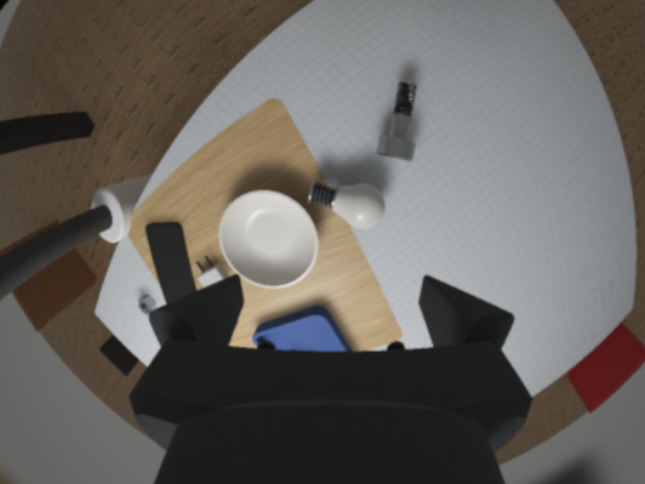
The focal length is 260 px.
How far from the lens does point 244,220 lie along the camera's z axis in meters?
0.295

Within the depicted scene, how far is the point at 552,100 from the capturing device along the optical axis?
0.653 ft

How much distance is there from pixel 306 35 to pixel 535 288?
463mm

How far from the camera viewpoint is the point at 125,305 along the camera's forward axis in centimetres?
39.2

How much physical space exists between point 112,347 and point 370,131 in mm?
1791

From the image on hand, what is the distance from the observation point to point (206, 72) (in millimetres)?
834

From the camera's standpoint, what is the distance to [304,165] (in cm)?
27.3

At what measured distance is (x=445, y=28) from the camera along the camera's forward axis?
7.68 inches

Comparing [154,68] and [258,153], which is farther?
[154,68]

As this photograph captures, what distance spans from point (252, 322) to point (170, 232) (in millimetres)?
178

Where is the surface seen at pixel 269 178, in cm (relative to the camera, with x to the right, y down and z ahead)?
(-6.0, -7.2, 28.2)

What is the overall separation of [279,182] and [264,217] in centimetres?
4.5

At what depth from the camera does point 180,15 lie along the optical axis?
0.720 meters

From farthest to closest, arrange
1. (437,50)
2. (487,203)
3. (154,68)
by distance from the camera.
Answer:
(154,68) > (487,203) > (437,50)

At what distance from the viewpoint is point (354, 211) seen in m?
0.241

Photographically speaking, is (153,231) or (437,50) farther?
(153,231)

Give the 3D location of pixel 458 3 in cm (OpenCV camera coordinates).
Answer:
(15.6, -28.7, 17.7)
